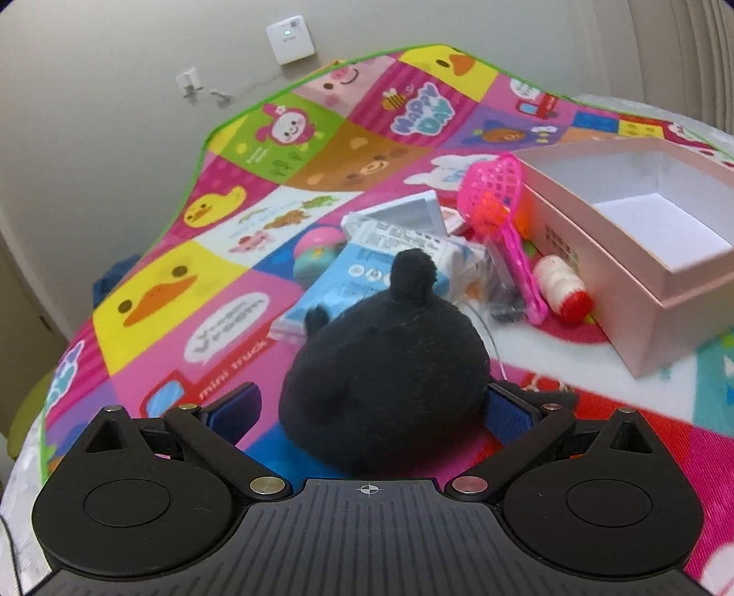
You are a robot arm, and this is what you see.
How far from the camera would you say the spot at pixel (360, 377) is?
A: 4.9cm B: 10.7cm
B
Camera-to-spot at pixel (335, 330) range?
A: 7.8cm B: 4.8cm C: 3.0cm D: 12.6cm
D
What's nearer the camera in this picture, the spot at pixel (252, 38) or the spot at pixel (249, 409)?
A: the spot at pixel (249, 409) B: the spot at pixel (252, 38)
A
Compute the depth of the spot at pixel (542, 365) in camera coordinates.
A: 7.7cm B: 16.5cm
B
